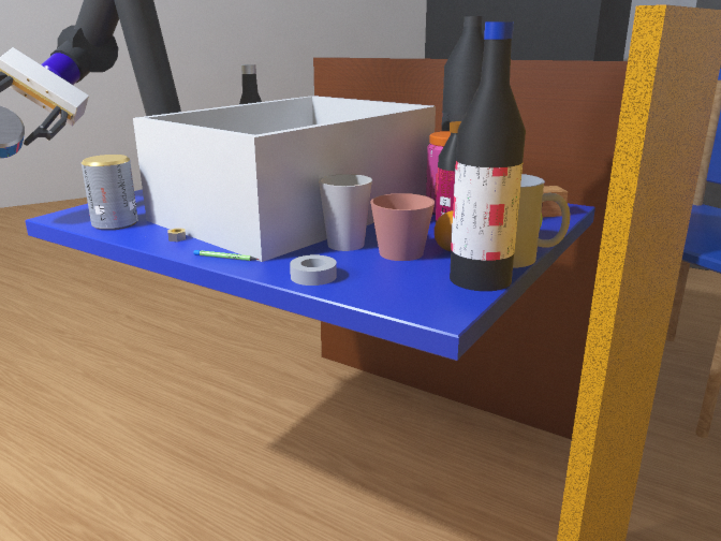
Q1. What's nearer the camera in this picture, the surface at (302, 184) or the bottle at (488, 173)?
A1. the bottle at (488, 173)

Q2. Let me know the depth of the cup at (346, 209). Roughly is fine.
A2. 34 inches

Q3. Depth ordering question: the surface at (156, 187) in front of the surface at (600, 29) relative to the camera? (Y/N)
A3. Y

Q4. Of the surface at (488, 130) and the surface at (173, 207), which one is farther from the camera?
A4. the surface at (173, 207)

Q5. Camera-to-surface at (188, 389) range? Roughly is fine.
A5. 71 inches

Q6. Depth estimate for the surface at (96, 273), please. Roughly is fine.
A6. 105 inches

